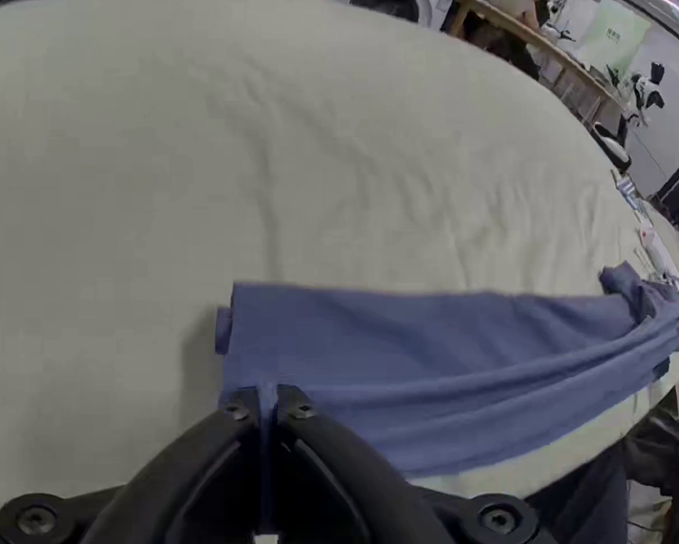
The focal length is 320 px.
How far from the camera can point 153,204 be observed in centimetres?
19.2

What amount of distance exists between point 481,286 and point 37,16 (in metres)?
0.843

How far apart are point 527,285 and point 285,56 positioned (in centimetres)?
40.7

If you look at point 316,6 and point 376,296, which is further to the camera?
point 316,6

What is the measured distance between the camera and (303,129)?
0.289 metres

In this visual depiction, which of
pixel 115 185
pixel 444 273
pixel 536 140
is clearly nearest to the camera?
pixel 115 185

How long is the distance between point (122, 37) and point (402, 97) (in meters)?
0.414

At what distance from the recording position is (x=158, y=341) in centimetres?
15.4

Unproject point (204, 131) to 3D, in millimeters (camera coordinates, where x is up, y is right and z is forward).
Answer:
(123, -113, 244)

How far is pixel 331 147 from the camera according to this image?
28.8 cm

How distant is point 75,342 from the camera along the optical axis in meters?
0.133

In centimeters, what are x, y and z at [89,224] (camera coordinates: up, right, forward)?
(3.0, -16.3, 16.6)

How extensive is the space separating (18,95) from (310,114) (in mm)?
334

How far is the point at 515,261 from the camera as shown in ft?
1.001

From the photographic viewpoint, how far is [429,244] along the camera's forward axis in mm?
268

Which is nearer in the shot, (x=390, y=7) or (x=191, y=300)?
(x=191, y=300)

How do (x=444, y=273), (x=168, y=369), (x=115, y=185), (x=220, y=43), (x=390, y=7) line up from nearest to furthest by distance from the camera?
(x=168, y=369)
(x=115, y=185)
(x=444, y=273)
(x=220, y=43)
(x=390, y=7)

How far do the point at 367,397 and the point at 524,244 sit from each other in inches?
10.26

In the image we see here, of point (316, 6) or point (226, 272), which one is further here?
point (316, 6)

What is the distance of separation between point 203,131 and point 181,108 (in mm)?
42

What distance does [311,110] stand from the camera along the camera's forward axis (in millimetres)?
313

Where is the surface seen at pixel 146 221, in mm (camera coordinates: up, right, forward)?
(33, -127, 184)

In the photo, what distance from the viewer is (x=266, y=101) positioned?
0.297m
